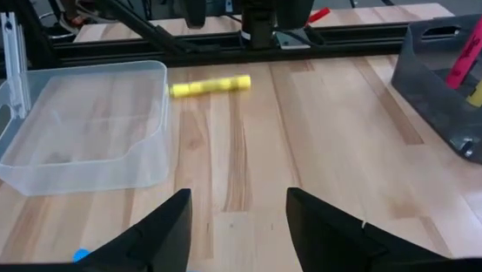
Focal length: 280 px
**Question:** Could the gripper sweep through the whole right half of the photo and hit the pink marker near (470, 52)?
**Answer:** Yes.

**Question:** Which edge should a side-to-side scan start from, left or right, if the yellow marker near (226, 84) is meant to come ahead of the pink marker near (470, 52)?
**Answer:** Left.

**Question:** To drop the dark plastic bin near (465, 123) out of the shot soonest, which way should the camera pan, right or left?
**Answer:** Left.

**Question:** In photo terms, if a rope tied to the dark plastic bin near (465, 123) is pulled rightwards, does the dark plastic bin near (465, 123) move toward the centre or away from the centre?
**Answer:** Away from the centre.

